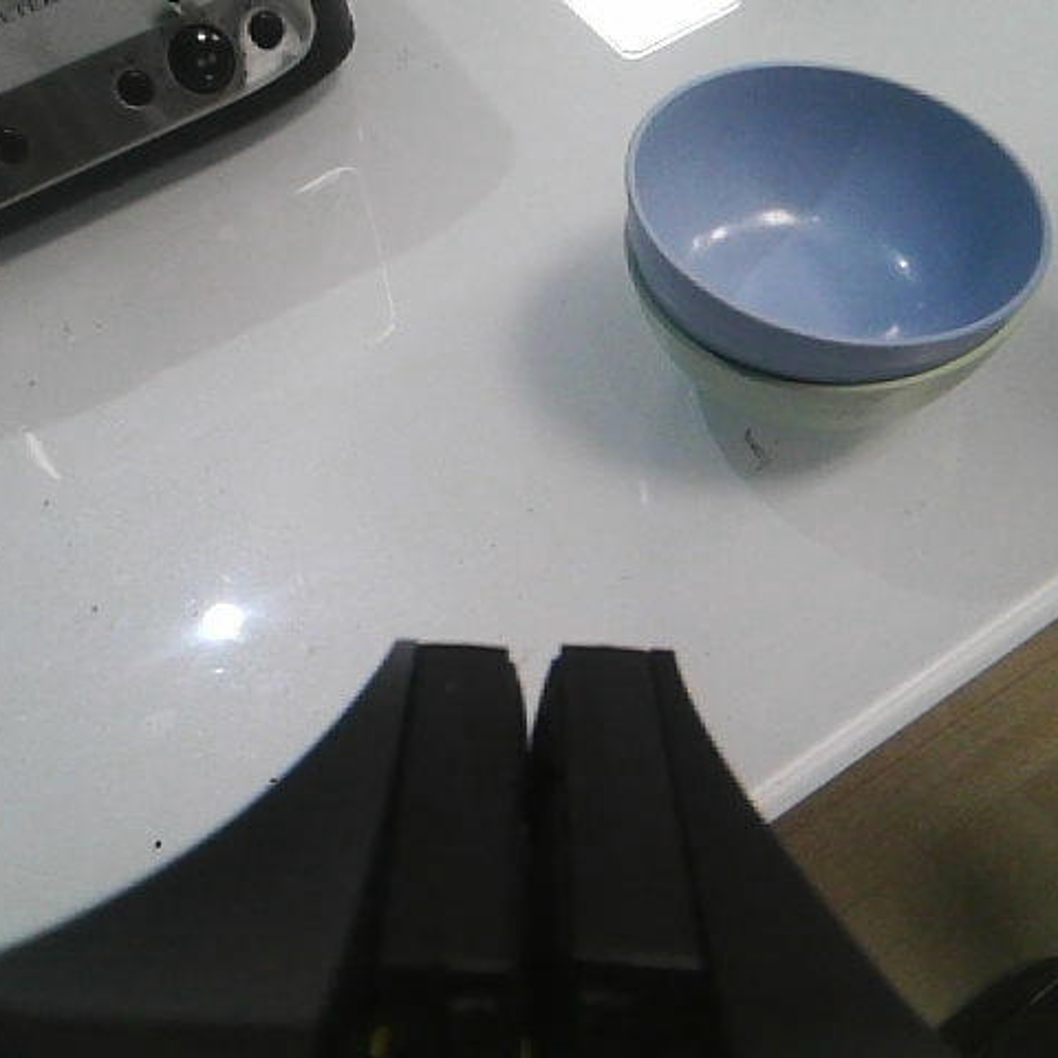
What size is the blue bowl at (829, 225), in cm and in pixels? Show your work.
True size ≈ 13.2 cm
Edges: (629, 223), (1048, 223)
Size in the image = 1048 - 629 = 419 px
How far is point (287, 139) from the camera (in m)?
0.492
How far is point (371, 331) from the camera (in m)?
0.427
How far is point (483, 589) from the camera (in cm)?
36.2
